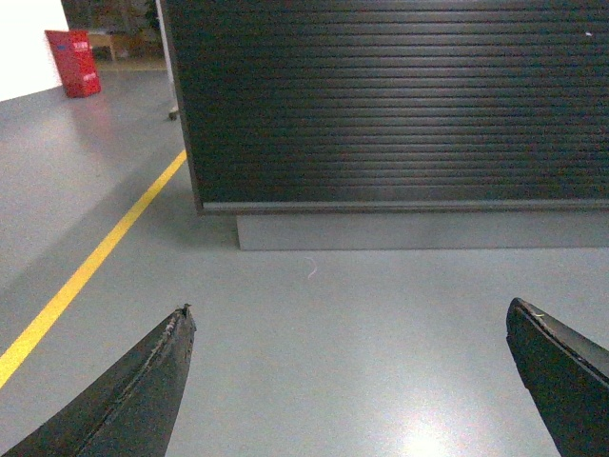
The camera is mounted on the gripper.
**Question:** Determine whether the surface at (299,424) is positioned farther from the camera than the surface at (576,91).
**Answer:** no

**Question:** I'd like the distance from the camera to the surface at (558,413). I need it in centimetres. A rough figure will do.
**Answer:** 8 cm

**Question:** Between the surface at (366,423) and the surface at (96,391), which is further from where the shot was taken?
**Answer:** the surface at (366,423)

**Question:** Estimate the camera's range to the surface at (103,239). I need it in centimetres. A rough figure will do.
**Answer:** 132 cm

